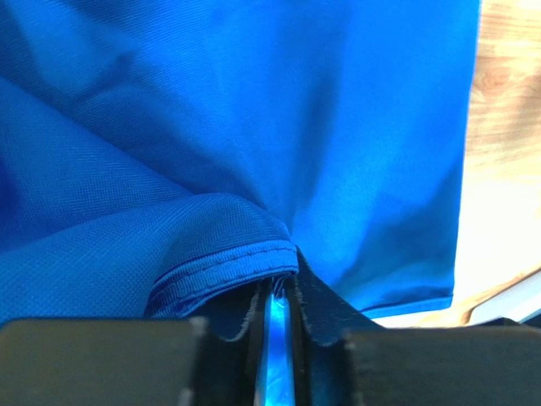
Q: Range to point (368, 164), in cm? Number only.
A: 15.0
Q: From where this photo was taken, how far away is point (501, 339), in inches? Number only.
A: 1.2
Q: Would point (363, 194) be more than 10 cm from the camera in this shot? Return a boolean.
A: true
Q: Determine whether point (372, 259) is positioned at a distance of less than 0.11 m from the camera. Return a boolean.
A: false
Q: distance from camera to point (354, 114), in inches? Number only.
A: 5.3
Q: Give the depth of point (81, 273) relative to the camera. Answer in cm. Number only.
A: 8.4
